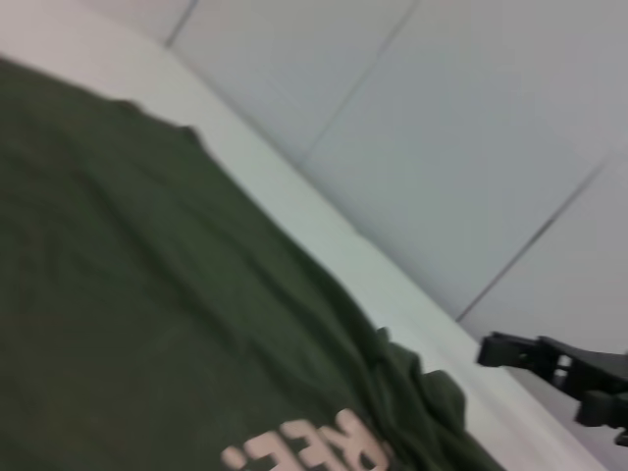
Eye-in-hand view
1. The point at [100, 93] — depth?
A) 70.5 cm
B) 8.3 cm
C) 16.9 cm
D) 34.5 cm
A)
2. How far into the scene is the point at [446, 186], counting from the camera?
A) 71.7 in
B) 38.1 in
B)
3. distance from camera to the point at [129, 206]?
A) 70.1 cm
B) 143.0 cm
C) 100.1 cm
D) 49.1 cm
D)
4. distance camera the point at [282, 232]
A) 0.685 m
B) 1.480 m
A)
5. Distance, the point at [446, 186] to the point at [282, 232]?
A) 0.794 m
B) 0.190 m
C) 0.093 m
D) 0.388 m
D)
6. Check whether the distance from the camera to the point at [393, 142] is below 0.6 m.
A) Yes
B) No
B)
